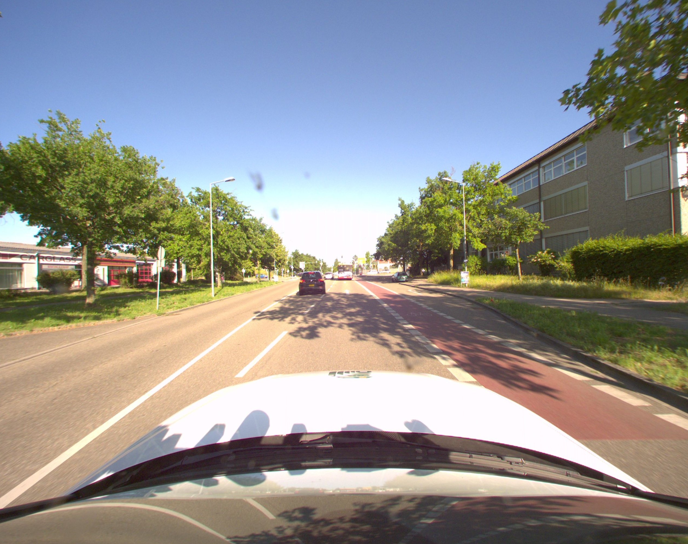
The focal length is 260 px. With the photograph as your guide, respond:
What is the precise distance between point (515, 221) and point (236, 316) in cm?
1857

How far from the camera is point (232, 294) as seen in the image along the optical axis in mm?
20751

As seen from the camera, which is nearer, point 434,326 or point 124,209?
point 434,326

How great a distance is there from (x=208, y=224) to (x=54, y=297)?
10935 mm

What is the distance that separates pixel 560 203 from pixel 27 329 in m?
35.2

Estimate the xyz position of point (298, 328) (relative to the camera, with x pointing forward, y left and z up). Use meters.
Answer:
(7.34, 1.27, -1.54)

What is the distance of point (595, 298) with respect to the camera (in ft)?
36.6

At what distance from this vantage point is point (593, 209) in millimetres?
21251

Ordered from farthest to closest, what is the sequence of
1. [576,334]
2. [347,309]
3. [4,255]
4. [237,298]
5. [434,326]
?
[4,255], [237,298], [347,309], [434,326], [576,334]

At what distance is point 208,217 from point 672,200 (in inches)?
1272

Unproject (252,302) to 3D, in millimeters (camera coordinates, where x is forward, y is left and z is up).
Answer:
(15707, 5448, -1770)

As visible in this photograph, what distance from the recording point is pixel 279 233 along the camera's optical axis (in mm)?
45704

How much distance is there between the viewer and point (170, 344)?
624 centimetres

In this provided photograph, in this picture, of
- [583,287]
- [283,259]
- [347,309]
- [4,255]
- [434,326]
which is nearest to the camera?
[434,326]

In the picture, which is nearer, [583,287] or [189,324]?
[189,324]

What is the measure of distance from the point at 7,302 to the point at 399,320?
22.9m

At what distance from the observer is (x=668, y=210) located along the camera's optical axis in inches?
645

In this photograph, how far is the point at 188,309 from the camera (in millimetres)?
13598

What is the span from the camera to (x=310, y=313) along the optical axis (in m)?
9.91

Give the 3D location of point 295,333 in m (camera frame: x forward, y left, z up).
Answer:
(6.71, 1.23, -1.54)

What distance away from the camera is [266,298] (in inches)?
677

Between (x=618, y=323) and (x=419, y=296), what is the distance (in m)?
10.0
